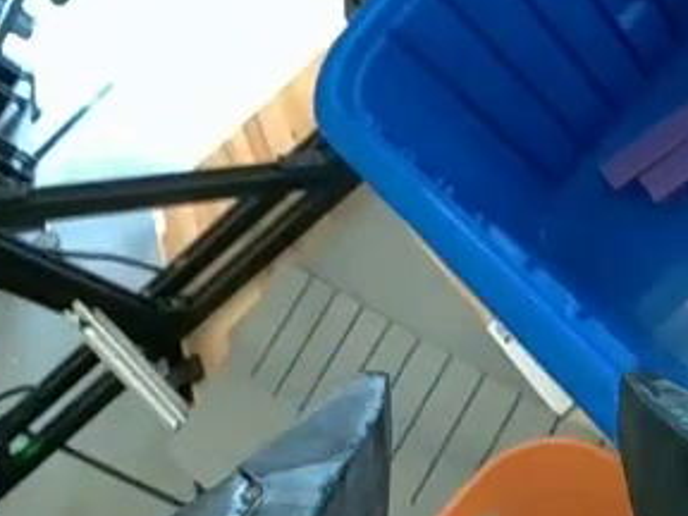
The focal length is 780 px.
farther from lens, point 182,371 or point 361,32: Point 182,371
nearer of point 261,412 and point 457,53: Point 457,53
shallower of point 421,295 and point 91,94: Point 421,295
point 65,154 distance to camera: 262.5 centimetres
point 91,94–point 182,371 distance: 221.6 centimetres
point 457,53–point 421,295 distance: 19.8 centimetres
